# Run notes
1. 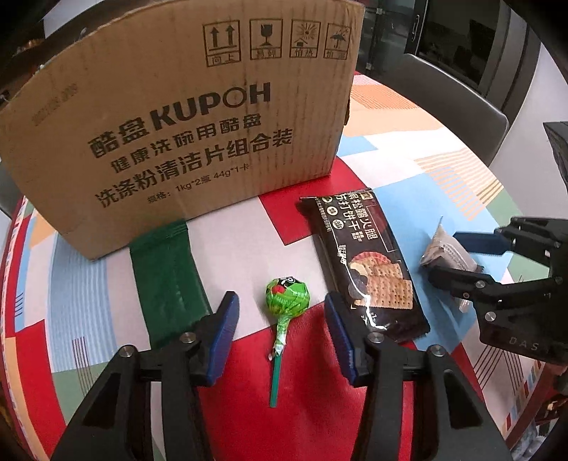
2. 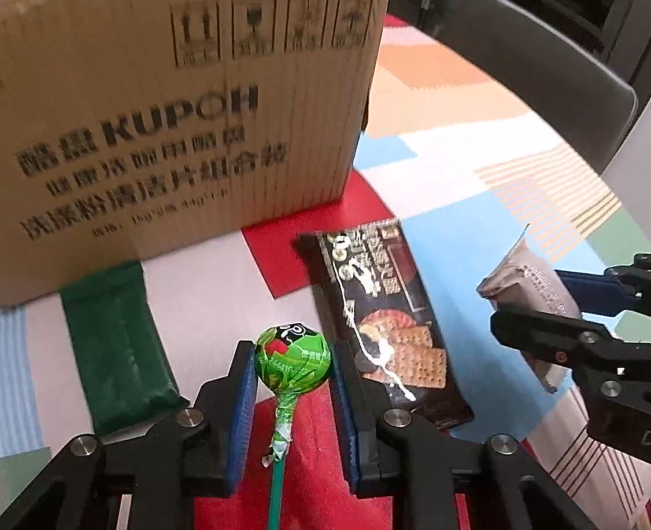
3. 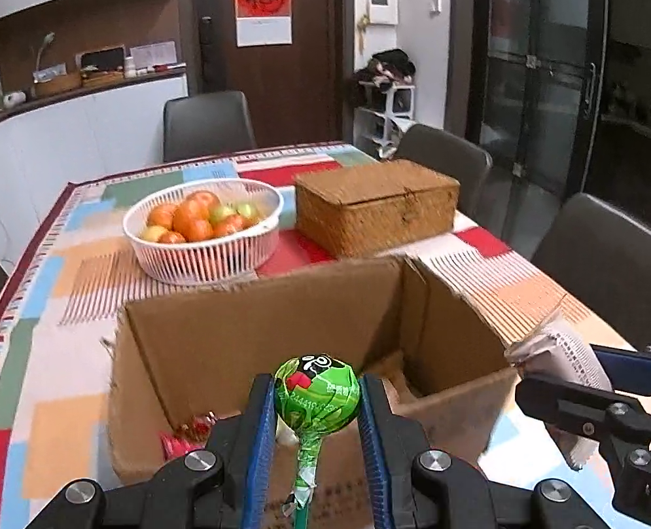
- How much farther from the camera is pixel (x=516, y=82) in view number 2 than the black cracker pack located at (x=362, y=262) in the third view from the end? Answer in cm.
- 33.0 cm
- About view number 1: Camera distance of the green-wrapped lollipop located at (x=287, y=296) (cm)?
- about 11.0 cm
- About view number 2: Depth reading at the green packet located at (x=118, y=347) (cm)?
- about 14.3 cm
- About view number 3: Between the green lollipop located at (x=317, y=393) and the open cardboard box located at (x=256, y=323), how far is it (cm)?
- about 20.5 cm
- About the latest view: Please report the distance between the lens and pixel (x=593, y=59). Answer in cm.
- about 105.4 cm
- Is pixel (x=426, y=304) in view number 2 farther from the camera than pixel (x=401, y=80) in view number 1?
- no
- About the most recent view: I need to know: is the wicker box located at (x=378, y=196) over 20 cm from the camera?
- yes
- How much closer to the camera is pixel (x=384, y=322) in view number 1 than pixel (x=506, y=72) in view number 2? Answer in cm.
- 35.5 cm
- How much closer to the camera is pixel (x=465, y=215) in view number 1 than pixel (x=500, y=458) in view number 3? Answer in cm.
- 12.9 cm
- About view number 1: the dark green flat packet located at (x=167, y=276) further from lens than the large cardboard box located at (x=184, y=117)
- yes
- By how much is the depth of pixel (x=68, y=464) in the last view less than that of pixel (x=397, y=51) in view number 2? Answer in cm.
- 11.3 cm
